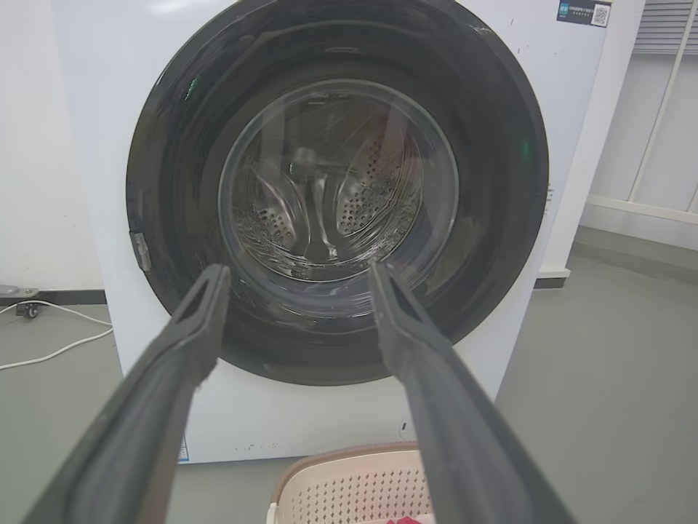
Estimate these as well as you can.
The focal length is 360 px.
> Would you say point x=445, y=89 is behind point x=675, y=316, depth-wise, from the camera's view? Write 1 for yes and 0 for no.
0
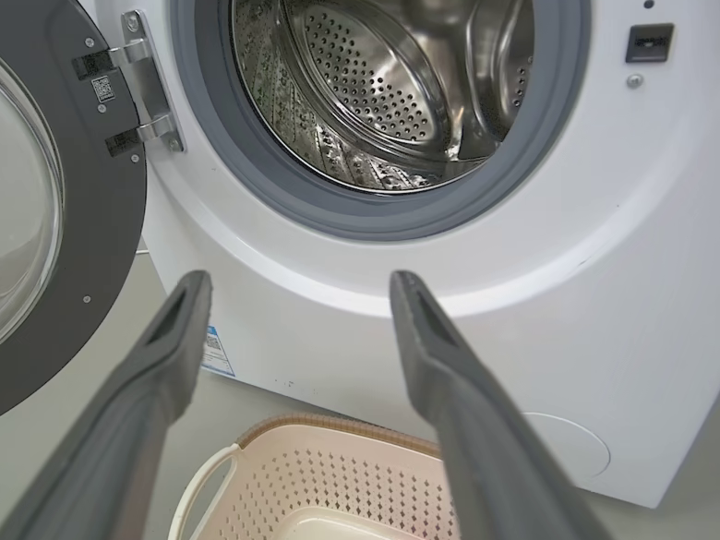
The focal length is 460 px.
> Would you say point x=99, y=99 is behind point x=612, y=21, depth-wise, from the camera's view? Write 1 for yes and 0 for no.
1
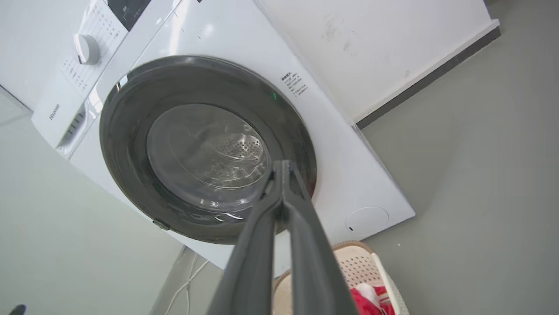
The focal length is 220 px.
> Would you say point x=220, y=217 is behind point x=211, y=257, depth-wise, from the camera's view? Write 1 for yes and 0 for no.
0
